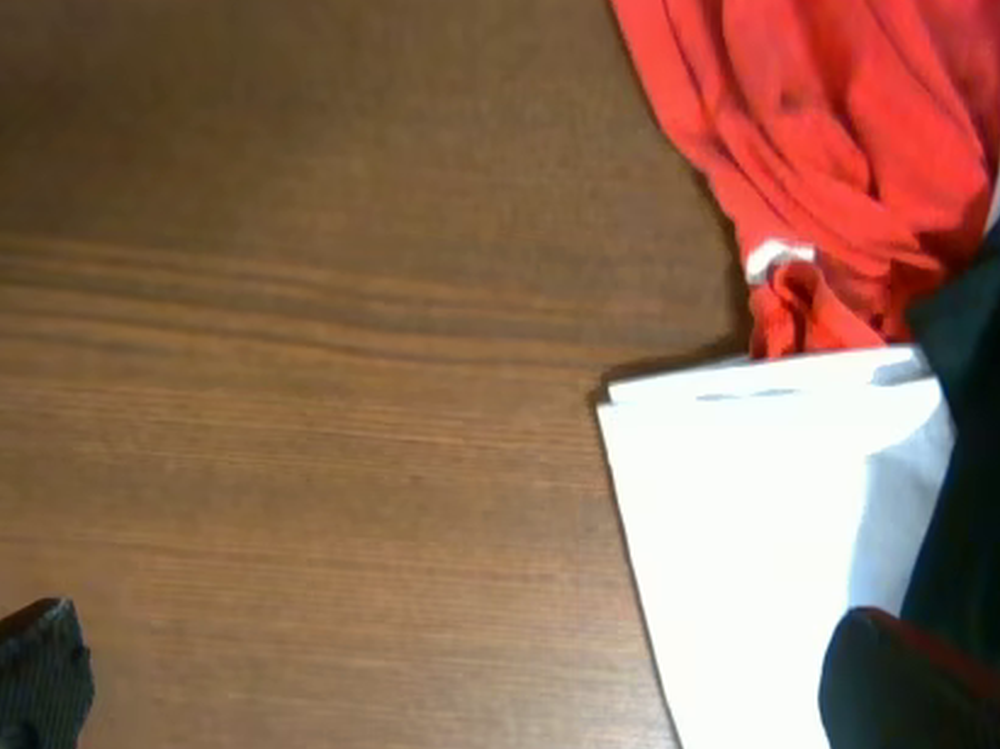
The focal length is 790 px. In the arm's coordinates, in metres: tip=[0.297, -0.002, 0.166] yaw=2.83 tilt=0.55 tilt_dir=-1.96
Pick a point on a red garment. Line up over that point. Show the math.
Red garment: pixel (816, 27)
Where the gripper would land: (432, 515)
Error right in the picture ≈ 0.135 m
Error up in the picture ≈ 0.173 m
Picture right, in the arm's axes = (cos(yaw), sin(yaw)) = (cos(2.83), sin(2.83)) = (-0.952, 0.307)
Picture up, in the arm's axes = (-sin(yaw), cos(yaw)) = (-0.307, -0.952)
Move = error right × picture right + error up × picture up = 0.135 × (-0.952, 0.307) + 0.173 × (-0.307, -0.952) = (-0.182, -0.123) m
New position = tip + move = (0.297, -0.002) + (-0.182, -0.123) = (0.115, -0.125) m
Distance to move = √((-0.182)² + (-0.123)²) = 0.220 m
Lined up before the move (within 0.02 m)? 0.220 ≥ 0.02, so no
